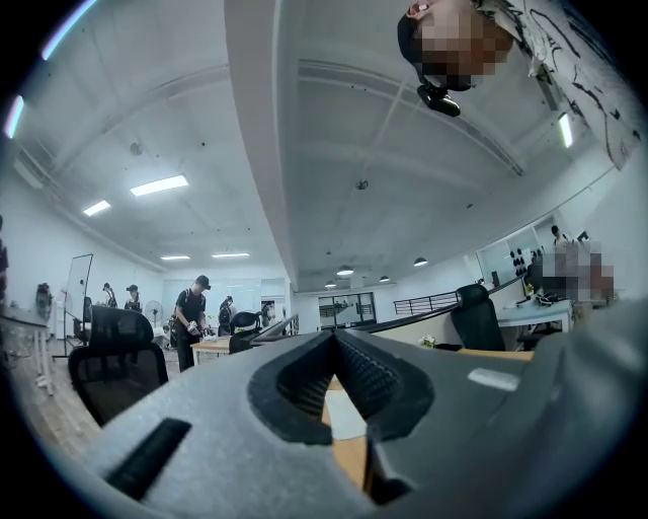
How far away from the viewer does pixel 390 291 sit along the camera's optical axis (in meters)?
7.533

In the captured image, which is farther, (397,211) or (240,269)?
(240,269)

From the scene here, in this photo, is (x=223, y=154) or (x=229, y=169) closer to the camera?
(x=223, y=154)

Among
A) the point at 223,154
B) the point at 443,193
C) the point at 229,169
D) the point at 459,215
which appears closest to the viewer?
the point at 223,154

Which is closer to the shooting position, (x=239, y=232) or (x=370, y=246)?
(x=239, y=232)

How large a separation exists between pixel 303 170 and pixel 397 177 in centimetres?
201.2

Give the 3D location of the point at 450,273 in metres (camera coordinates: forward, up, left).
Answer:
(5.167, -0.678, -4.752)

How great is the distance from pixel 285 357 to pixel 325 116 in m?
2.730

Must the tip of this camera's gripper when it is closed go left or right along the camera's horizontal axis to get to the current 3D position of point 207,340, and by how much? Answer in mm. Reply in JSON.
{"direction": "left", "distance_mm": 1759}

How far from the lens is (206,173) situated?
2.379m

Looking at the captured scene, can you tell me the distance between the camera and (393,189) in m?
3.291

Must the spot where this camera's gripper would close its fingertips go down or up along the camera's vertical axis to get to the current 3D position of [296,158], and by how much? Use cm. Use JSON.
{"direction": "up", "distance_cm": 178.2}

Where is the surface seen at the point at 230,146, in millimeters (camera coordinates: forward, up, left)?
(2052, 1918, 1746)

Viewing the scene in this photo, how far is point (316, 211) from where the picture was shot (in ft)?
12.341

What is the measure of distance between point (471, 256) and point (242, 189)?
24.639 ft

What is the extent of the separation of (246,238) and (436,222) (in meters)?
6.612

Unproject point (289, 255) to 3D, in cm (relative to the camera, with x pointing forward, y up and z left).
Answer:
(288.3, 0.5, 79.4)

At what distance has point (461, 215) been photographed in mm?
4273

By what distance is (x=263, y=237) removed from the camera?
16.201 feet

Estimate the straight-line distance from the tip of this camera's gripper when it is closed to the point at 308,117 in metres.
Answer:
2.693

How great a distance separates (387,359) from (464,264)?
6.849 m

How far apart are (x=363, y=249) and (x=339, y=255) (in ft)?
3.230

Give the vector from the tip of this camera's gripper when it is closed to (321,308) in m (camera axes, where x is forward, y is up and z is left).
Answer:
(6.665, -2.350, 0.413)

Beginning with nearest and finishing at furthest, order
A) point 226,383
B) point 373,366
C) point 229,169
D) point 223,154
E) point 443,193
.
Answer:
point 226,383 → point 373,366 → point 223,154 → point 229,169 → point 443,193

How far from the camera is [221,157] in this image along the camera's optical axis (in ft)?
7.167

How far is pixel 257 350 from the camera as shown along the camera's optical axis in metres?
0.074

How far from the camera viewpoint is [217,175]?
2.517 metres
